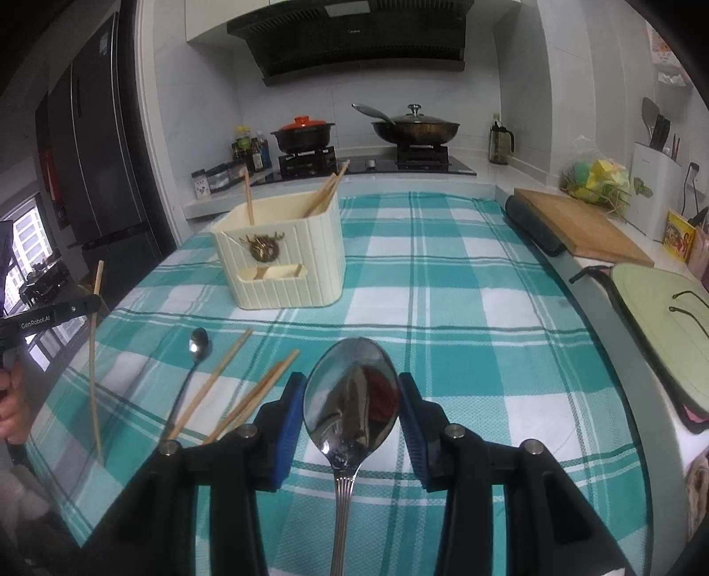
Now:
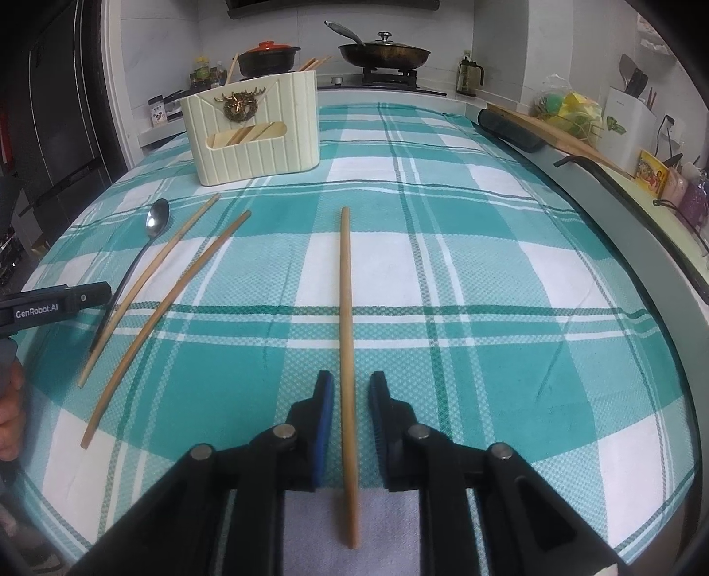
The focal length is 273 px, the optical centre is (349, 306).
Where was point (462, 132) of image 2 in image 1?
[489, 226]
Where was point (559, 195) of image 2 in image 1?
[573, 308]
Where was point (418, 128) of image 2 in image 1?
[443, 230]
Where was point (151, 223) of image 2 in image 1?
[194, 348]
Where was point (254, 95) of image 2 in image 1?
[275, 240]
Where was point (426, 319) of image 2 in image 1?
[394, 483]
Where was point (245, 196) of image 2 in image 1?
[274, 335]
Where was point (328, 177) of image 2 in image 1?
[346, 317]
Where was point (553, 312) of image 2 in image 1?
hidden
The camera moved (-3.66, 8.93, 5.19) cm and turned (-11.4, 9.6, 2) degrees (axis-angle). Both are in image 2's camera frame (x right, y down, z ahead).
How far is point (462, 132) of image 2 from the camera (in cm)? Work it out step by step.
Match in image 1: (489, 226)
Lens distortion: too large to triangulate
Depth by eye ~ 45.3 cm
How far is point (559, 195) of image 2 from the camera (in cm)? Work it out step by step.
Match in image 1: (573, 308)
Lens distortion: too large to triangulate
Depth by eye ~ 28.1 cm
